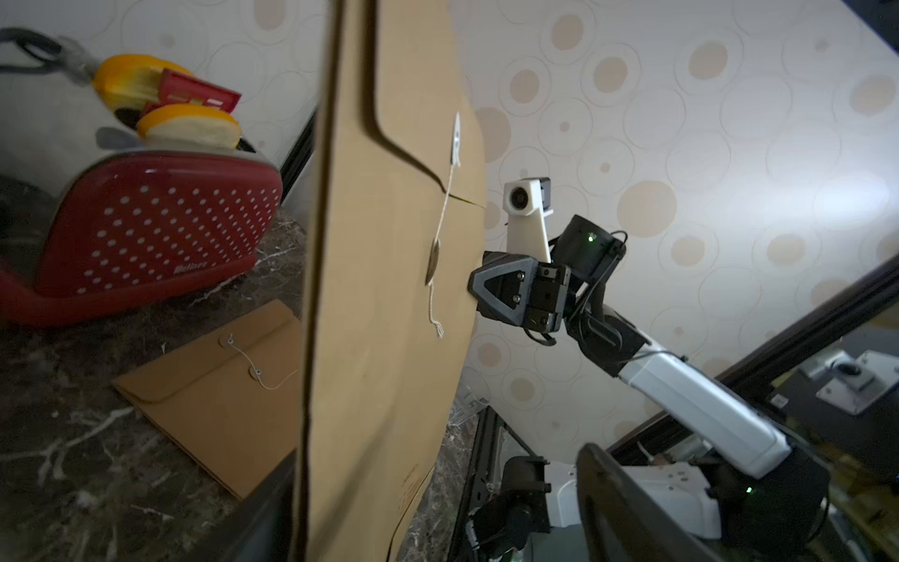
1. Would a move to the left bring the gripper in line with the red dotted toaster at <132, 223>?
Yes.
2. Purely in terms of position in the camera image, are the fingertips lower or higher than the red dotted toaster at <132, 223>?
Lower.
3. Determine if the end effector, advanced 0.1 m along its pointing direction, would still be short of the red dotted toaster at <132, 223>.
Yes.
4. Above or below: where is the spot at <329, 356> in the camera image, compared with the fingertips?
Above.
